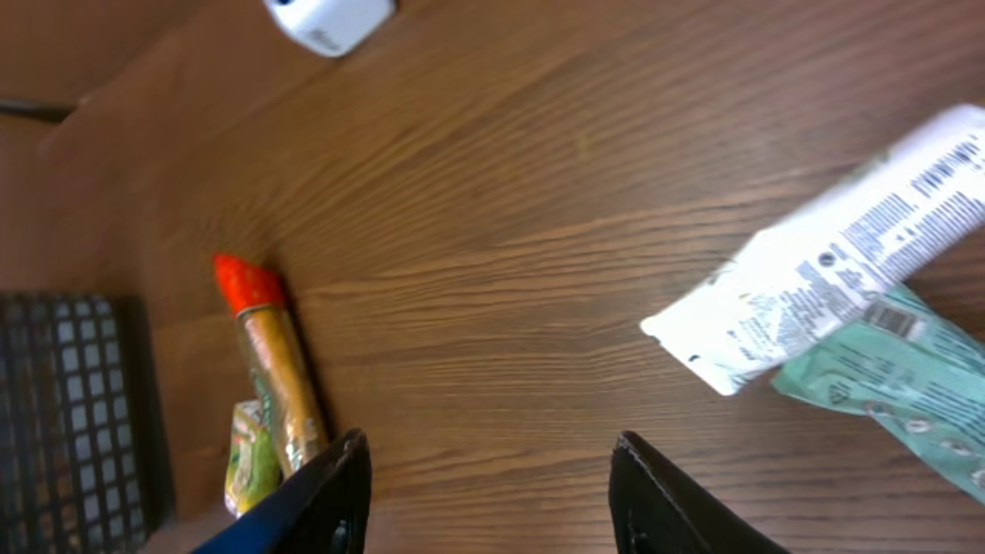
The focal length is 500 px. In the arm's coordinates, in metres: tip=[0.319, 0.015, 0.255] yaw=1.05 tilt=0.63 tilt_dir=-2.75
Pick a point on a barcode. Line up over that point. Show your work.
Barcode: at (887, 317)
Spot straight below the gripper: (687, 315)
Error right in the picture ≈ 0.095 m
Error up in the picture ≈ 0.005 m
Picture right, in the arm's axes = (cos(yaw), sin(yaw)) = (cos(1.05), sin(1.05)) = (0.498, 0.867)
Picture up, in the arm's axes = (-sin(yaw), cos(yaw)) = (-0.867, 0.498)
Move = error right * picture right + error up * picture up = 0.095 * (0.498, 0.867) + 0.005 * (-0.867, 0.498) = (0.043, 0.085) m
Goal = tip + move = (0.319, 0.015) + (0.043, 0.085) = (0.362, 0.100) m
Length of the move = sqrt(0.043^2 + 0.085^2) = 0.095 m
Lined up to begin with (within 0.02 m)? 0.095 >= 0.02, so no
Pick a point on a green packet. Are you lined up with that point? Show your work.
Green packet: at (894, 370)
Spot straight below the gripper: (687, 315)
Error right in the picture ≈ 0.100 m
Error up in the picture ≈ -0.021 m
Picture right, in the arm's axes = (cos(yaw), sin(yaw)) = (cos(1.05), sin(1.05)) = (0.498, 0.867)
Picture up, in the arm's axes = (-sin(yaw), cos(yaw)) = (-0.867, 0.498)
Move = error right * picture right + error up * picture up = 0.100 * (0.498, 0.867) + (-0.021) * (-0.867, 0.498) = (0.068, 0.076) m
Goal = tip + move = (0.319, 0.015) + (0.068, 0.076) = (0.387, 0.091) m
Length of the move = sqrt(0.068^2 + 0.076^2) = 0.102 m
Lined up (within 0.02 m)? 0.102 >= 0.02, so no
